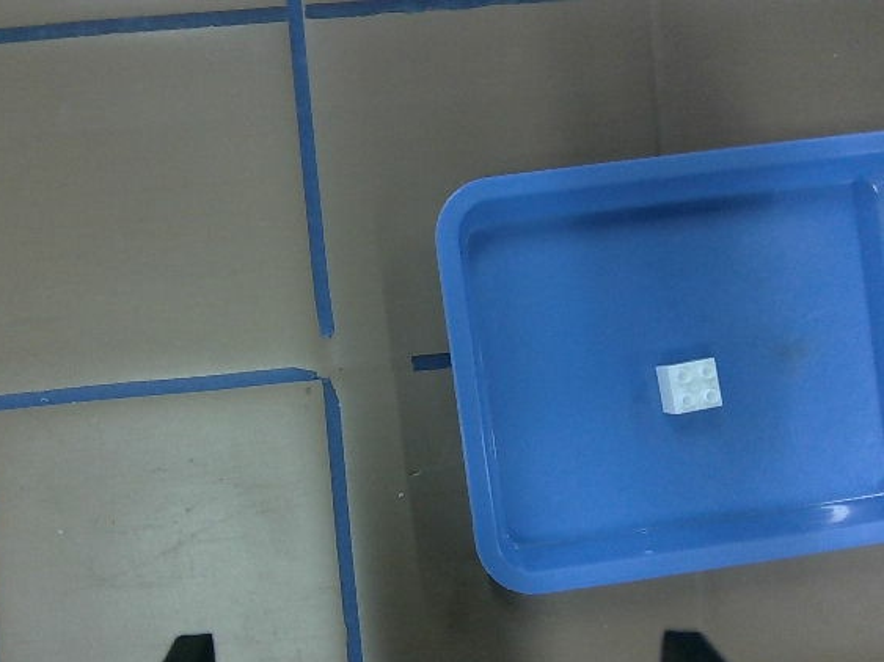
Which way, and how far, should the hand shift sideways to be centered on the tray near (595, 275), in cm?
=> Close to 13.0 cm right.
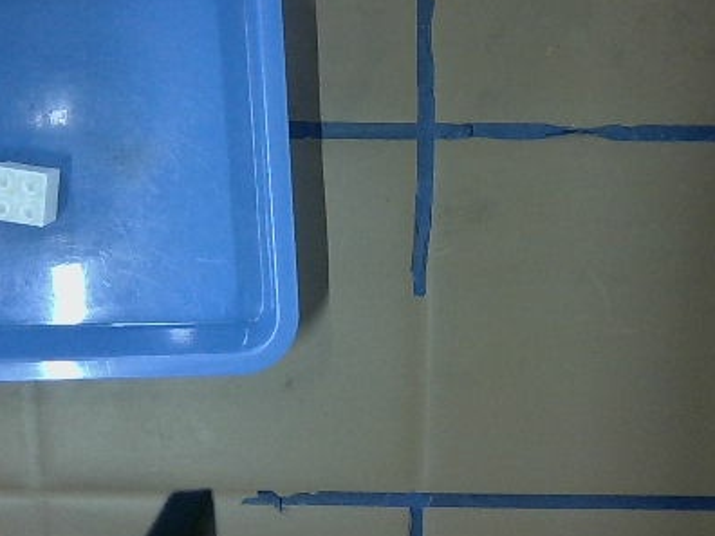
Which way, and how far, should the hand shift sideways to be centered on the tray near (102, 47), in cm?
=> Close to 19.0 cm left.
